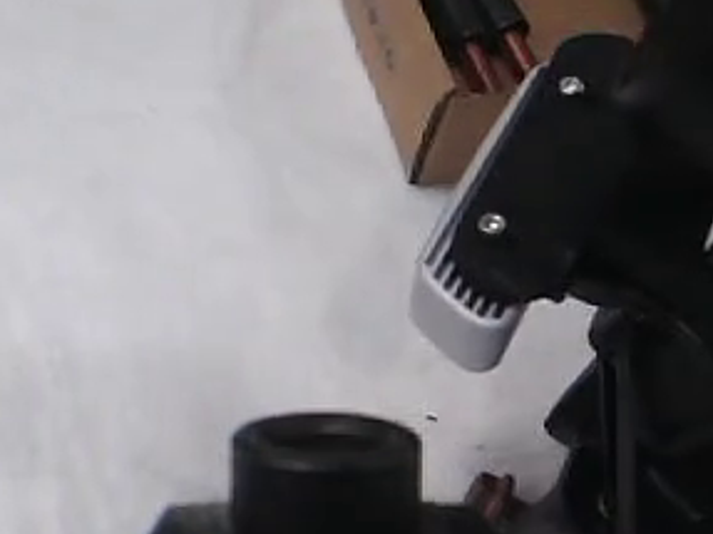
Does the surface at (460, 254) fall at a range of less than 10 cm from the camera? no
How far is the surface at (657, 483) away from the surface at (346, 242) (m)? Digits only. 0.200
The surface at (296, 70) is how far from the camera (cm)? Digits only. 47.7
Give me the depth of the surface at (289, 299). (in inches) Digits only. 16.5
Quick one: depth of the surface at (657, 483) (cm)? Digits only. 25.5
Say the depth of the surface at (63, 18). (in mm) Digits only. 470
